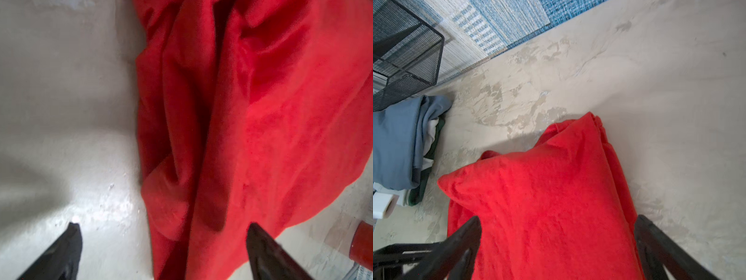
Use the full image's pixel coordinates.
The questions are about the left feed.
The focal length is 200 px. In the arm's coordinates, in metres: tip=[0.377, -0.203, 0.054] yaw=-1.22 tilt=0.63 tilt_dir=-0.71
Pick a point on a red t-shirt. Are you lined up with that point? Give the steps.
Red t-shirt: pixel (245, 97)
Where the gripper would land if lowered straight down: (128, 193)
Gap right in the image ≈ 0.033 m
Gap up in the image ≈ 0.059 m
Image right, in the arm's axes = (cos(yaw), sin(yaw)) = (cos(-1.22), sin(-1.22)) = (0.344, -0.939)
Image up, in the arm's axes = (-sin(yaw), cos(yaw)) = (0.939, 0.344)
Move = gap right · image right + gap up · image up = 0.033 · (0.344, -0.939) + 0.059 · (0.939, 0.344) = (0.067, -0.011) m
New position = tip + move = (0.377, -0.203) + (0.067, -0.011) = (0.444, -0.214) m
Distance to move = √(0.067² + (-0.011)²) = 0.068 m
Lined up (within 0.02 m)? 0.068 ≥ 0.02, so no
